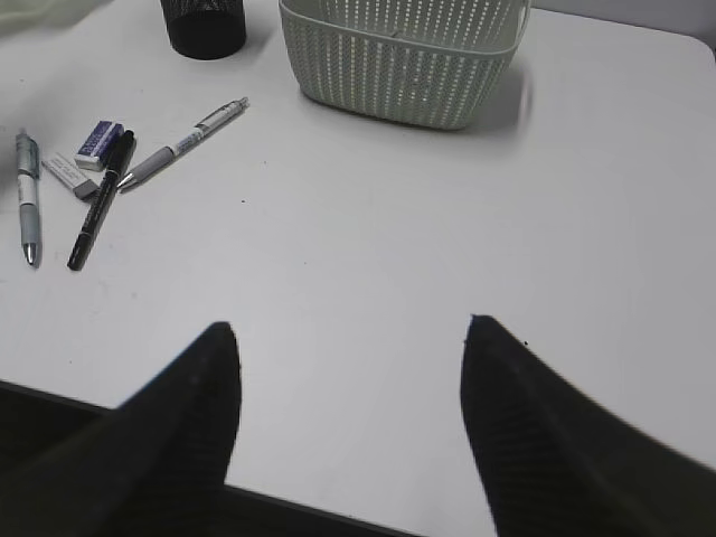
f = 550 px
A string stretched from the spot at pixel (187, 319) to the spot at pixel (496, 114) would measure 0.331m.
The z-distance from the camera to the spot at pixel (188, 305) is 0.373m.
The distance from the camera to the spot at pixel (559, 443) is 0.075m.
Measured from the camera, the spot at pixel (187, 319) is 0.367m away.
The spot at pixel (33, 60) and the spot at pixel (436, 57) differ in depth, and the closer of them is the spot at pixel (436, 57).
Looking through the camera, the spot at pixel (150, 93) is about 0.504m away.
Looking through the camera, the spot at pixel (496, 114) is about 0.514m away.
